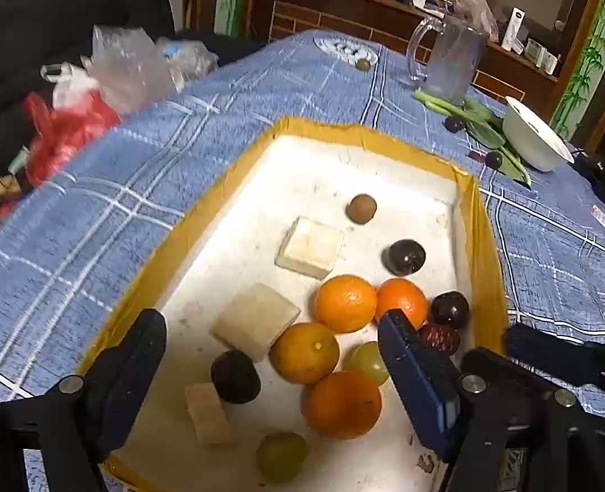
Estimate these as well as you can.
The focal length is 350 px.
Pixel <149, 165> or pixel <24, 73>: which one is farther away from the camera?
pixel <24, 73>
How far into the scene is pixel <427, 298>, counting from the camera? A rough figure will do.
approx. 23 centimeters
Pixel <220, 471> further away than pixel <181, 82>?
no
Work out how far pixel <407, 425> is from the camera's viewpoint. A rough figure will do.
approx. 17 centimeters
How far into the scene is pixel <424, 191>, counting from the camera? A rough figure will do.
approx. 30 centimeters
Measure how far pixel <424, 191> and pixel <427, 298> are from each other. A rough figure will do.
approx. 11 centimeters
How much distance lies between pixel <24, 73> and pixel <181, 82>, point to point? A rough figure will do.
approx. 44 centimeters
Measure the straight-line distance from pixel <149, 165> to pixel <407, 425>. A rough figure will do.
approx. 26 centimeters
